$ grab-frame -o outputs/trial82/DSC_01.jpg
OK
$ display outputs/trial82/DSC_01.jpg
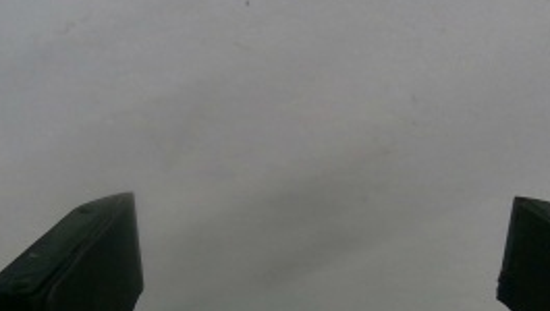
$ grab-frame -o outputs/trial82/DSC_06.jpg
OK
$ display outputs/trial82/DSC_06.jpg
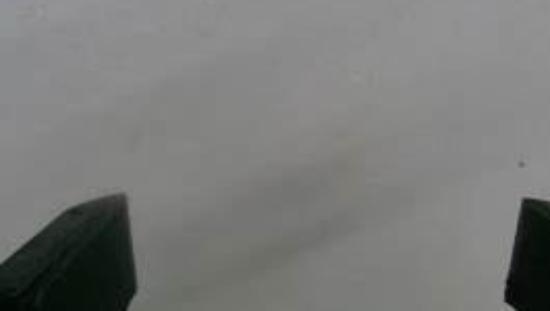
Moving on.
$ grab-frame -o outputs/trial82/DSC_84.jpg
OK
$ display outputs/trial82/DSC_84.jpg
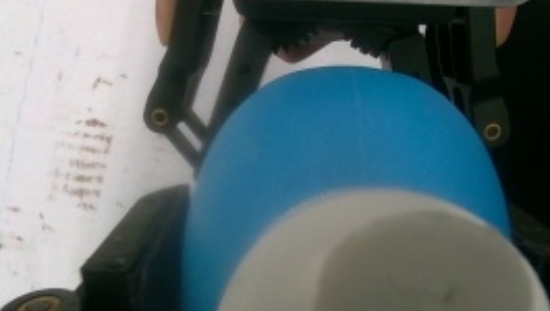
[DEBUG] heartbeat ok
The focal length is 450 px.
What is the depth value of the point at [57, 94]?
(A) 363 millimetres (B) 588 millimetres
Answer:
(A)
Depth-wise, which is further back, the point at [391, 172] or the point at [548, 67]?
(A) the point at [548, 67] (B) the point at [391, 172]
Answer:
(A)
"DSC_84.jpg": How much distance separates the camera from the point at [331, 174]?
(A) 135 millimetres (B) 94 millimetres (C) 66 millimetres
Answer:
(C)
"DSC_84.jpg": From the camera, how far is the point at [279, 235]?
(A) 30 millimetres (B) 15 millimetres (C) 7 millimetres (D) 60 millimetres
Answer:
(D)
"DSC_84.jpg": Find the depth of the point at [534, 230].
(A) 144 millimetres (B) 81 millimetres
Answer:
(B)
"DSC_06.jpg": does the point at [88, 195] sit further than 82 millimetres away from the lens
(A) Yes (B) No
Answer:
(A)
